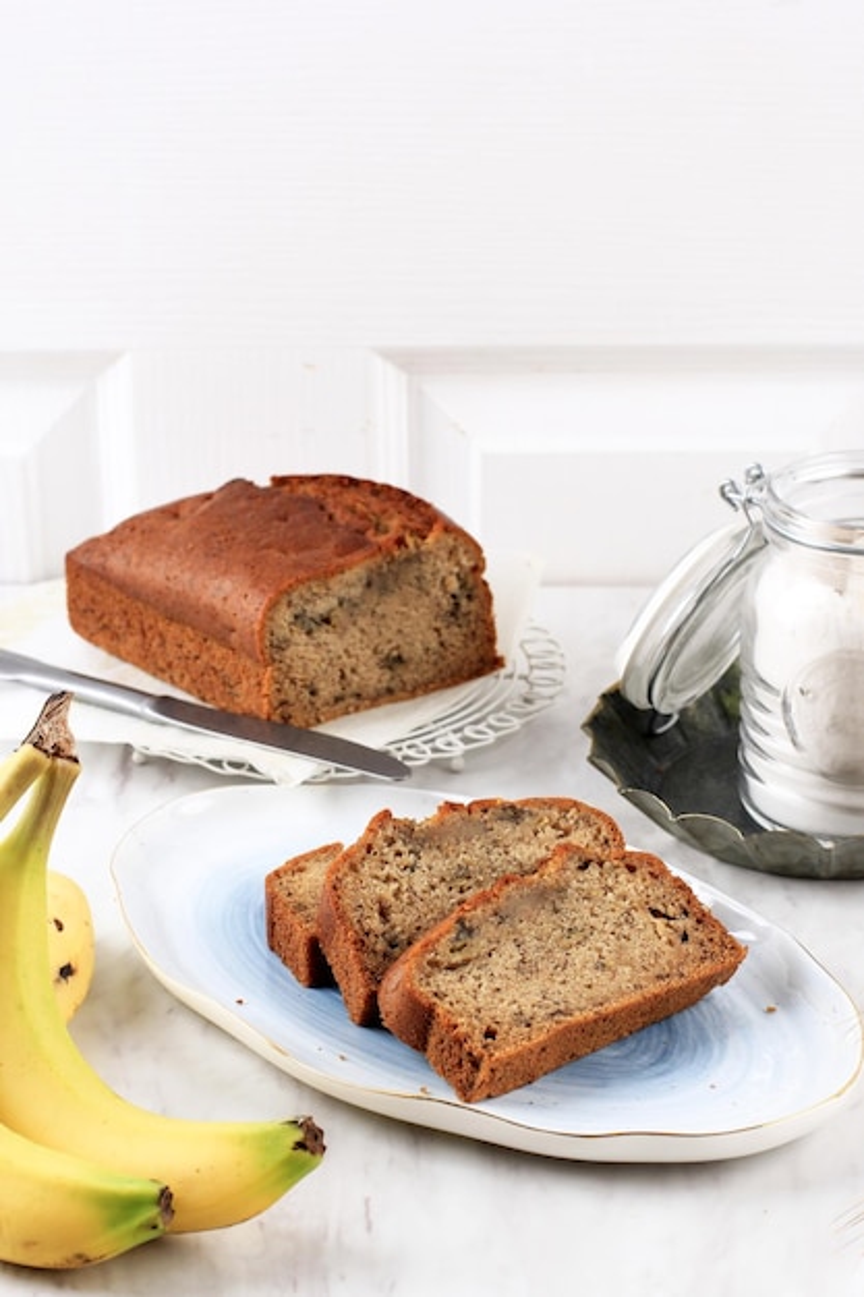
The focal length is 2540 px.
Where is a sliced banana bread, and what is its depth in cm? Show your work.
Position in the image: (554, 970)
Edge pixels: (384, 1024), (707, 912)
Span in pixels = sqrt((707 - 384)^2 + (1024 - 912)^2) = 342 px
True span ≈ 10.4 cm
Distance = focal length * true span / span in pixels = 2540 * 10.4 / 342 = 77.2 cm
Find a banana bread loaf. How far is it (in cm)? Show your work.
Position in the image: (291, 595)
Edge pixels: (67, 587), (490, 608)
Span in pixels = sqrt((490 - 67)^2 + (608 - 587)^2) = 424 px
True span ≈ 16.8 cm
Distance = focal length * true span / span in pixels = 2540 * 16.8 / 424 = 100.6 cm
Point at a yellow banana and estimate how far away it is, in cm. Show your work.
Position in the image: (69, 941)
Edge pixels: (65, 875), (73, 1016)
Span in pixels = sqrt((73 - 65)^2 + (1016 - 875)^2) = 141 px
True span ≈ 4.4 cm
Distance = focal length * true span / span in pixels = 2540 * 4.4 / 141 = 79.3 cm
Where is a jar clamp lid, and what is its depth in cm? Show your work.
Position in the image: (693, 614)
Edge pixels: (645, 709), (763, 473)
Span in pixels = sqrt((763 - 645)^2 + (709 - 473)^2) = 264 px
True span ≈ 9.6 cm
Distance = focal length * true span / span in pixels = 2540 * 9.6 / 264 = 92.4 cm
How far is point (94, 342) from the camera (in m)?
1.186
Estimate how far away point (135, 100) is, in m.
1.131
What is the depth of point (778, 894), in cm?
87.6
